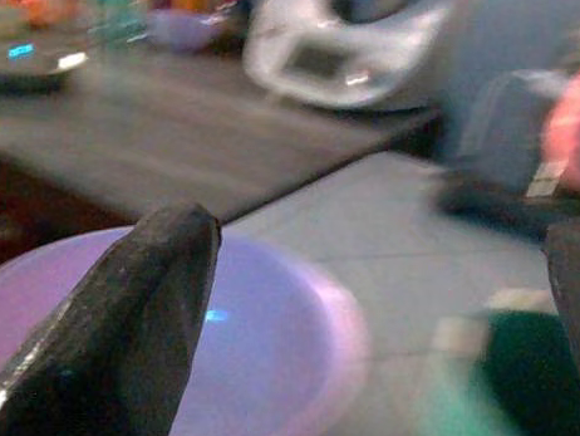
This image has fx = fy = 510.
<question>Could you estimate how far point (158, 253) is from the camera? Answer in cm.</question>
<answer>7.6 centimetres</answer>
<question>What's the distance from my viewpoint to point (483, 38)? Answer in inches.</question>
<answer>33.4 inches</answer>
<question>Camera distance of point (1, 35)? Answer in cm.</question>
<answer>89.6 centimetres</answer>
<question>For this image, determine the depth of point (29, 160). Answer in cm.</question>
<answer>47.5 centimetres</answer>
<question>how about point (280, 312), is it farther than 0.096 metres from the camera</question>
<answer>yes</answer>
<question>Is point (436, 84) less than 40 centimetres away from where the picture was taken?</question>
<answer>no</answer>
